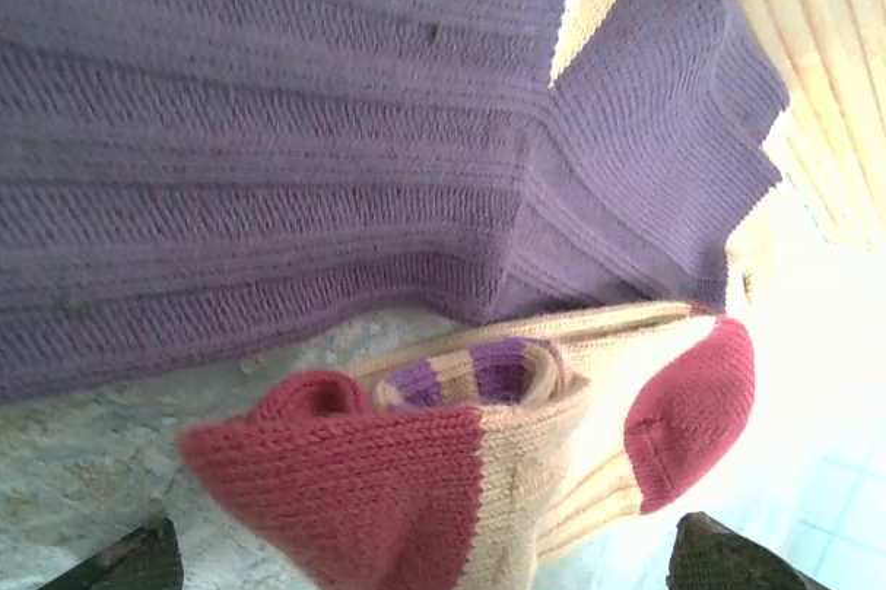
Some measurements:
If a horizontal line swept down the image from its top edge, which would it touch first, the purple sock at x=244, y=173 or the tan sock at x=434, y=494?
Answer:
the purple sock
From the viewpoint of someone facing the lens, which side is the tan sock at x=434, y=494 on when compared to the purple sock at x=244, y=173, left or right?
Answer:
left
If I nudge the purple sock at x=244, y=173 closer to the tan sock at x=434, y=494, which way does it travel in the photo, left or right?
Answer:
right
